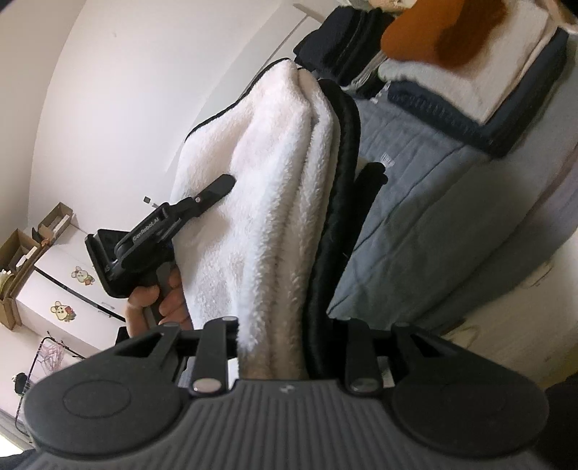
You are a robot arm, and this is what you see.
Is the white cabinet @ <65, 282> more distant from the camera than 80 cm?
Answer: yes
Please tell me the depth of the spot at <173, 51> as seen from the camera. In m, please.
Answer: approx. 1.425 m
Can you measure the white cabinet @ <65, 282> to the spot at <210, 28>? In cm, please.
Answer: approx. 239.3 cm
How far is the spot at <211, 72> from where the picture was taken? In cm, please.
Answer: approx. 155.5 cm
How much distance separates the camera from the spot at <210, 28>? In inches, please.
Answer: approx. 53.4 in
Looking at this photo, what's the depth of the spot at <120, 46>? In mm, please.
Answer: approx. 1321 mm
